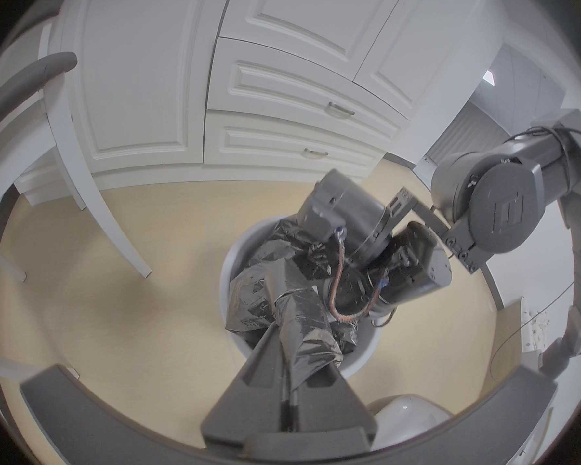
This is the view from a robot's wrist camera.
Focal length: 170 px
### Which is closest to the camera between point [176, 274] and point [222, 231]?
The closer one is point [176, 274].

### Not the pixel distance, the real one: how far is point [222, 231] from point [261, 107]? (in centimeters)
Approximately 37.1 centimetres.

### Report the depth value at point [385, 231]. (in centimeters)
About 13.1 centimetres from the camera.

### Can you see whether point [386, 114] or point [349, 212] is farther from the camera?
The more distant is point [386, 114].

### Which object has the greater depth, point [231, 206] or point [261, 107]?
point [231, 206]

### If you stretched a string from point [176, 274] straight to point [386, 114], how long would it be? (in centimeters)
It comes to 87.7 centimetres.

